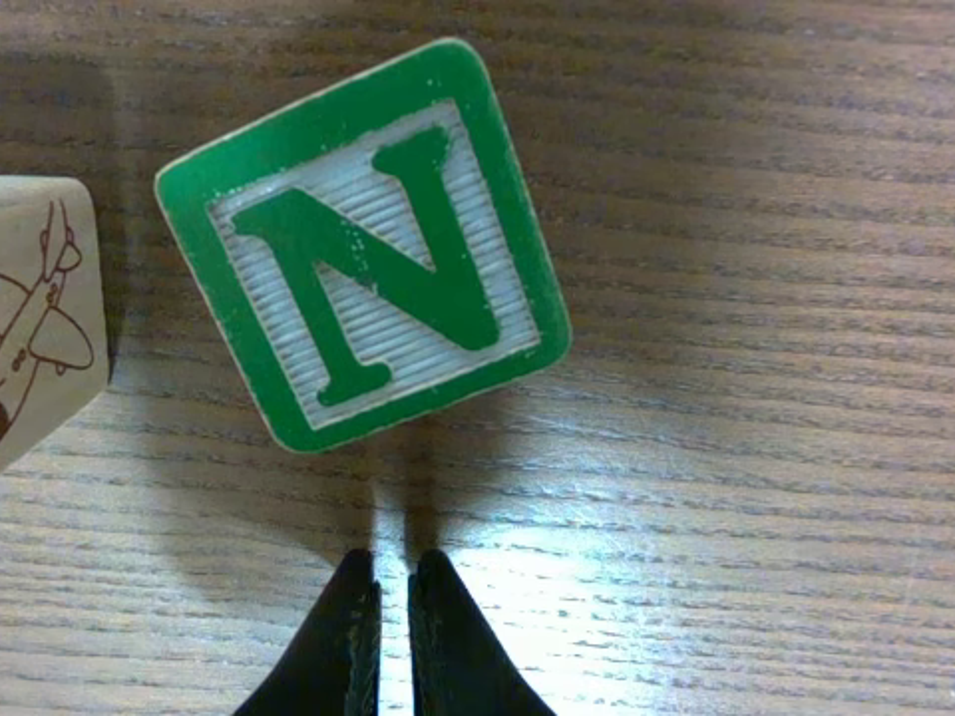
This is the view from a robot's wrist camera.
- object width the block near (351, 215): 3.0 cm.
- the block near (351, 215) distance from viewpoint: 5.6 cm.
